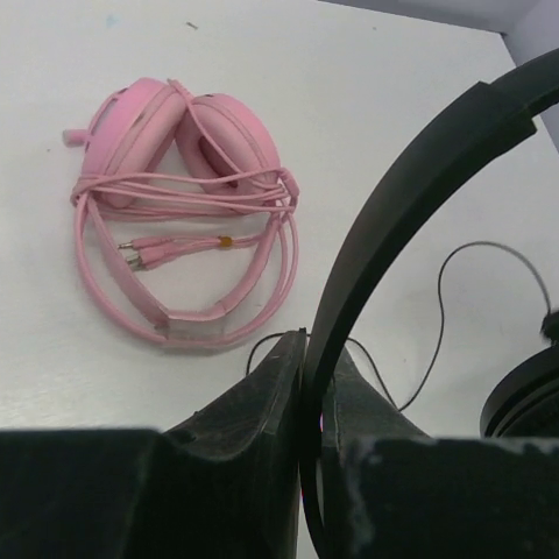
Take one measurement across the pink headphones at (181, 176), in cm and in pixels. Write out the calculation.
True span: about 21.1 cm
Opposite edges: (171, 81), (200, 346)
Span in pixels = sqrt((200 - 171)^2 + (346 - 81)^2) = 267 px
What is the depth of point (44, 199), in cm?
40.6
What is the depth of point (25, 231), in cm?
39.0
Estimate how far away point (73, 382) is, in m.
0.368
